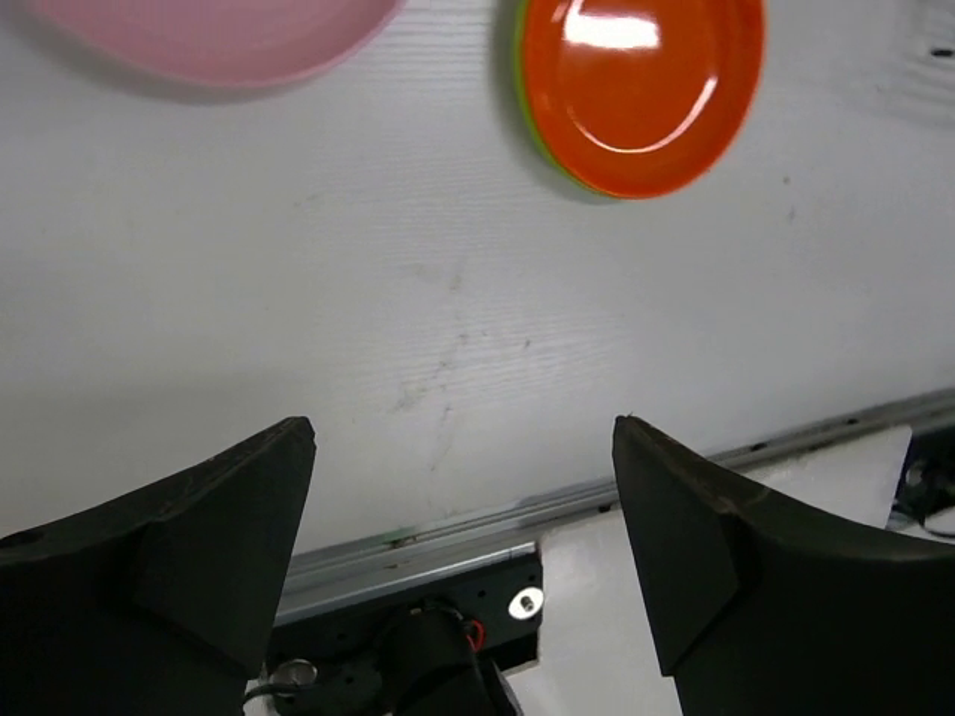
Input: Is the orange-red plate located at x=642, y=85 more or less of a hazard to an arm working on the right side of the view than to one on the left?
Output: more
Input: Say the pink plate located at x=224, y=44 is blown rightward. Does it drift toward the middle or the edge of the image?
Output: the middle
